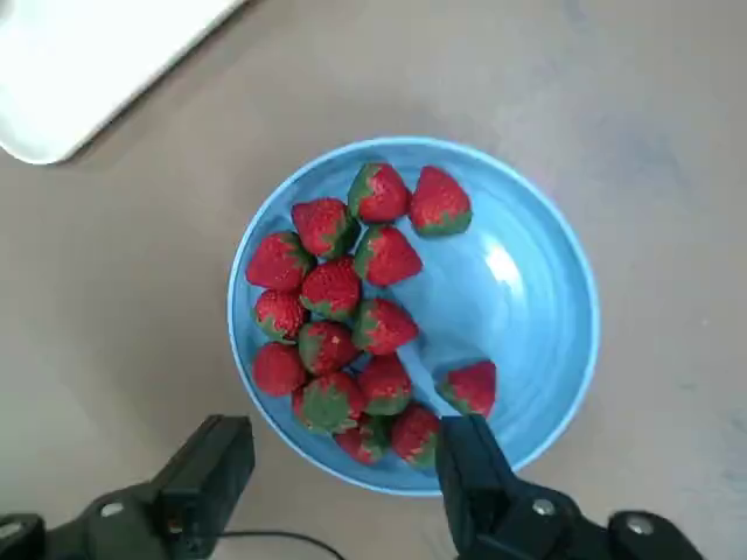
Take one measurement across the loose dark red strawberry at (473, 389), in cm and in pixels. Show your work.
Physical size: about 3.1 cm
Edges: (438, 389), (496, 389)
Size in pixels = 496 - 438 = 58 px
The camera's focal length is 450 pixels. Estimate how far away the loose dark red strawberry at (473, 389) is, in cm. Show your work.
Distance from the camera = focal length * physical size / size in pixels = 450 * 3.1 / 58 = 24.1 cm
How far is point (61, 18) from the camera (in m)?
0.26
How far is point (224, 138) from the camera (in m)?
0.26
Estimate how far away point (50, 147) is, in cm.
28.2
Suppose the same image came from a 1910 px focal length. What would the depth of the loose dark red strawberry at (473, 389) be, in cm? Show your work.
Distance from the camera = focal length * physical size / size in pixels = 1910 * 3.1 / 58 = 102.1 cm
